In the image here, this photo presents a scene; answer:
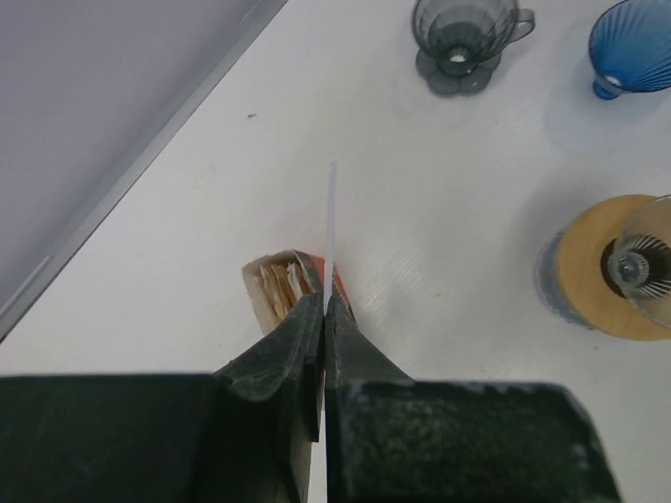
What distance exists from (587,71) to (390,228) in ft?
0.930

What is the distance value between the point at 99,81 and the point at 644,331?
0.586 meters

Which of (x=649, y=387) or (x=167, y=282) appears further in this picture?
(x=167, y=282)

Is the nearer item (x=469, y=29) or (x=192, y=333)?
(x=469, y=29)

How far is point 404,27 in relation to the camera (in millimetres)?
505

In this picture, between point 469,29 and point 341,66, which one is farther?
point 341,66

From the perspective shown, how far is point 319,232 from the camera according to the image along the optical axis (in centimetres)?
49.3

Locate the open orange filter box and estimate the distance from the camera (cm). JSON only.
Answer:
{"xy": [284, 289], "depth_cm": 37.2}

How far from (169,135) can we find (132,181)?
8.0 cm

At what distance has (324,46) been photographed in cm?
52.2

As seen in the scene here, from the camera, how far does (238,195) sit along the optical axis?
1.702 ft

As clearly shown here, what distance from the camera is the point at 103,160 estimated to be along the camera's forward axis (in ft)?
1.763

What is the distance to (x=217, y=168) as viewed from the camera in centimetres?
52.9

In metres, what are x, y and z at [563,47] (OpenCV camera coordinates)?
(0.257, -0.239, 0.466)

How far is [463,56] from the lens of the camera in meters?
0.483

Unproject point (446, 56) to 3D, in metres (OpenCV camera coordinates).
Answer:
(0.125, -0.235, 0.481)

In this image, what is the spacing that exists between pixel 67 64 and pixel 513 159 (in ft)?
1.592

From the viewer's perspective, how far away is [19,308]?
56.8 cm
